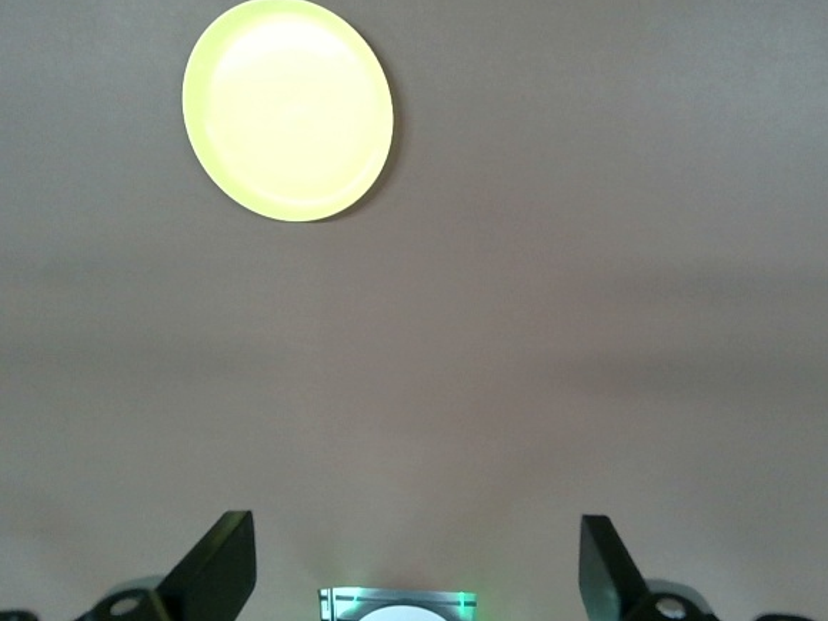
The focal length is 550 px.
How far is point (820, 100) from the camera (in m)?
0.496
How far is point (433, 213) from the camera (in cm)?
53.3
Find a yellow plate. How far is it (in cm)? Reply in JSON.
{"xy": [287, 90], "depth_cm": 49.1}
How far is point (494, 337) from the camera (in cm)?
57.7
